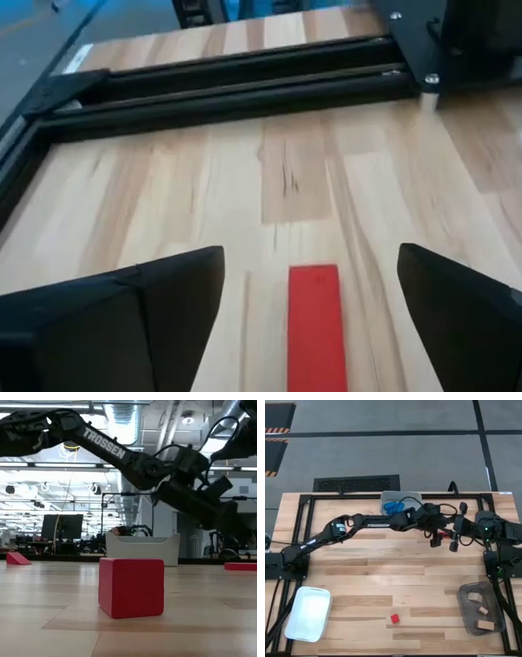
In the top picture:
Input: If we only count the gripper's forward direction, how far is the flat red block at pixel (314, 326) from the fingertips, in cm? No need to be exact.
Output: Looks like 3 cm.
